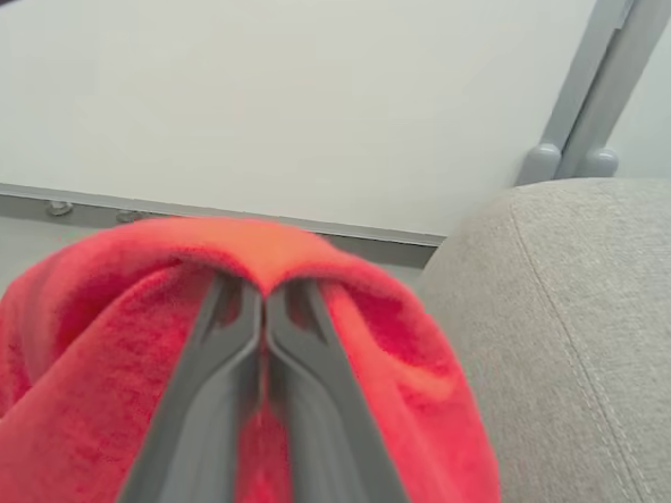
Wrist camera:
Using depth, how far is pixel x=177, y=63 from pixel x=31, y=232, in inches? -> They're about 14.5 in apart.
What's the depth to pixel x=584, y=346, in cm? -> 32.6 cm or so.
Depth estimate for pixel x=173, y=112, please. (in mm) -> 671 mm from the camera.
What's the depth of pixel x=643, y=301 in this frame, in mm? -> Pixel x=643, y=301 sits about 338 mm away.
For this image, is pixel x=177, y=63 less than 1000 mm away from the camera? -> yes
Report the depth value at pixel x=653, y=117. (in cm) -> Approximately 69.1 cm.
